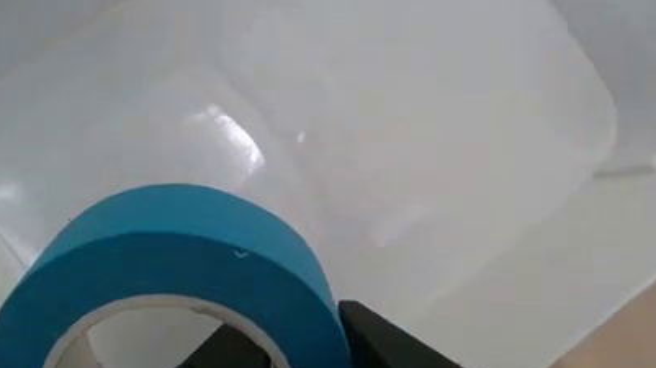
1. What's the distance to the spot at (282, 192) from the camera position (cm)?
About 15.2 cm.
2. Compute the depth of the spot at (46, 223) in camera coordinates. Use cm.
About 13.5 cm.
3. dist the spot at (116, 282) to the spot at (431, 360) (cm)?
About 4.6 cm.
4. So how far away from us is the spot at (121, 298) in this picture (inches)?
About 2.8 in.
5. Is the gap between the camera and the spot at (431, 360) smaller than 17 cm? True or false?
True.
